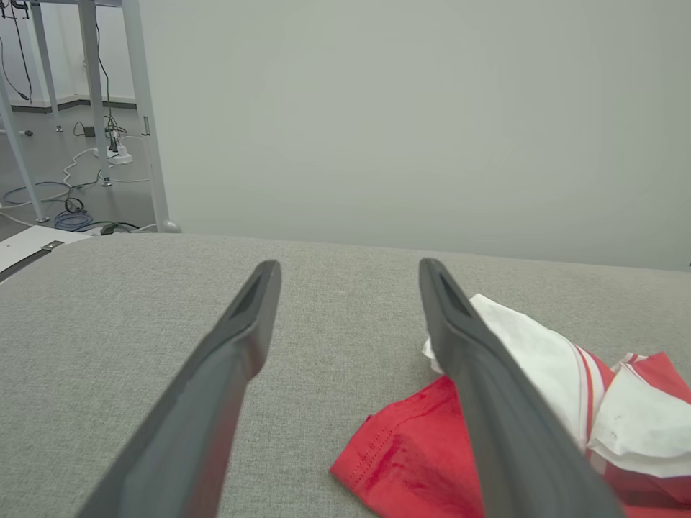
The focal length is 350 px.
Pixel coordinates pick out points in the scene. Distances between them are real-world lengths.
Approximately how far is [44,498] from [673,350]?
1.757ft

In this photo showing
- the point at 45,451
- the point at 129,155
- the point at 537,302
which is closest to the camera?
the point at 45,451

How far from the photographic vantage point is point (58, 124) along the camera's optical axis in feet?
6.959

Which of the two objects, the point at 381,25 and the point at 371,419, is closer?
the point at 371,419

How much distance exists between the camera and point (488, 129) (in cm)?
62.2

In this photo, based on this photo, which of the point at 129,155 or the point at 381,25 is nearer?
the point at 381,25

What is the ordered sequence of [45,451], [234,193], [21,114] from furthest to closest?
[21,114], [234,193], [45,451]

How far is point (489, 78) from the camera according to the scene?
0.576 meters

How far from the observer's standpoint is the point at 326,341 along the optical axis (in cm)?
31.4

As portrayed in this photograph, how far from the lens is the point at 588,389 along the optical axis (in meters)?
0.231

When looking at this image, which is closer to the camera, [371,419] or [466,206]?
[371,419]

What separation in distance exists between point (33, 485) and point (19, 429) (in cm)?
4.7

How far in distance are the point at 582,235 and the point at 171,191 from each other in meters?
0.853

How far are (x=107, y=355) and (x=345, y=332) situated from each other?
200mm

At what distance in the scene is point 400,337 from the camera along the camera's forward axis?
1.072ft

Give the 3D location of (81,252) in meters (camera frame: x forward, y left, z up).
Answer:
(0.420, 0.327, 0.007)

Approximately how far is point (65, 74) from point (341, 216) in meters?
2.832

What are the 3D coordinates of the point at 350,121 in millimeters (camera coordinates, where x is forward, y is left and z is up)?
(616, -9, 245)

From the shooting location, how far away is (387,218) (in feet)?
2.359

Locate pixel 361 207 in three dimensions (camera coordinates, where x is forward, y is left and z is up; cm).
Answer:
(70.7, -3.3, 10.4)

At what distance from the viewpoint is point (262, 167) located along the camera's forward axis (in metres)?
0.664

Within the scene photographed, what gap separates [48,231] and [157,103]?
477mm

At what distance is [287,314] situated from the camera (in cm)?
33.8
